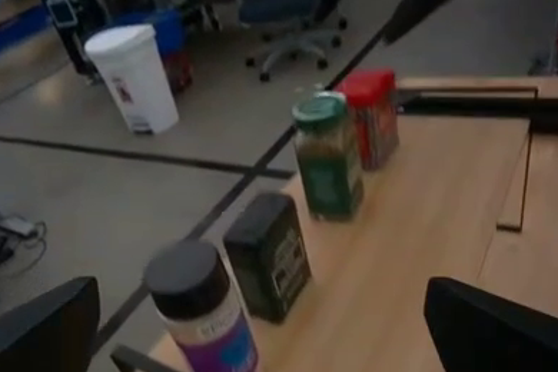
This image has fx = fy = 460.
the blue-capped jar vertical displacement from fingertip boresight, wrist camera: 0.08 m down.
